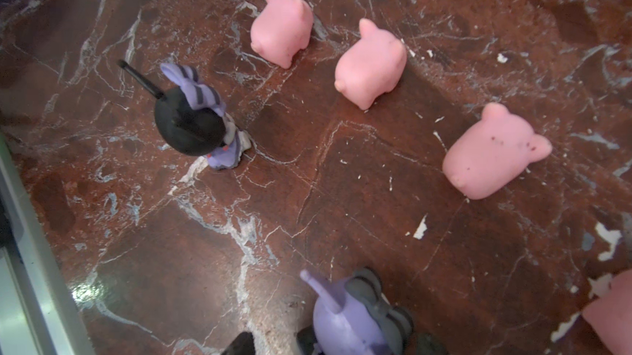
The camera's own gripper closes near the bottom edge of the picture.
Ignoring sideways offset, the lilac bow is ahead of the fingertips along the gripper's axis by 6.0 cm.
The lateral correction needed for the half-cropped black figurine near (x=199, y=130) is to the left.
Moving straight along its axis, the tool tip reaches the level of the half-cropped black figurine near (x=199, y=130) after 6.0 cm.
Aligning the claw with the lilac bow in the gripper's frame takes 6.2 cm to the left and 7.9 cm up.
From the fingertips, the distance to the purple figurine near (x=361, y=330) comes to 1.4 cm.
